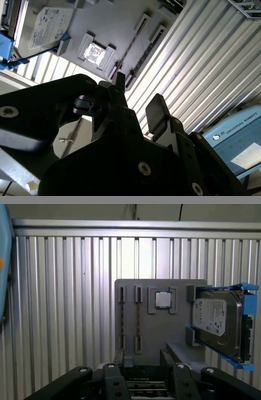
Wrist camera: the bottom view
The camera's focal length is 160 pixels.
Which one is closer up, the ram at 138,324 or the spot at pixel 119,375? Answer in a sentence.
Of the ram at 138,324 and the spot at pixel 119,375, the camera is closer to the spot at pixel 119,375.
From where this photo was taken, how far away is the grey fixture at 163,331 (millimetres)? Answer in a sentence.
The grey fixture at 163,331 lies at roughly 361 mm from the camera.
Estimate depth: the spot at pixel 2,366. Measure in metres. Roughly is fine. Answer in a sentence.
The distance between the lens and the spot at pixel 2,366 is 0.36 m.
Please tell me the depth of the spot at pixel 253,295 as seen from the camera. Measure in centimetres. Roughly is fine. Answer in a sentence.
The estimated depth of the spot at pixel 253,295 from the camera is 21 cm.
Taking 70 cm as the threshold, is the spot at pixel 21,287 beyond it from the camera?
no
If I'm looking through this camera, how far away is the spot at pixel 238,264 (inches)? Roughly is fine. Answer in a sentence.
In camera coordinates, the spot at pixel 238,264 has a depth of 14 in.
